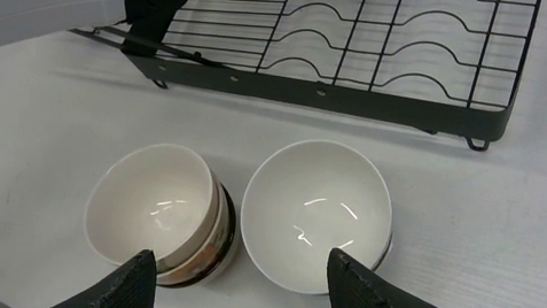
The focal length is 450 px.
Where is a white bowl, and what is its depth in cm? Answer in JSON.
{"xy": [318, 198], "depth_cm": 37.8}
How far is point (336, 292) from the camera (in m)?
0.13
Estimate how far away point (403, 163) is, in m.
0.42
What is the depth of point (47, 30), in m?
0.33
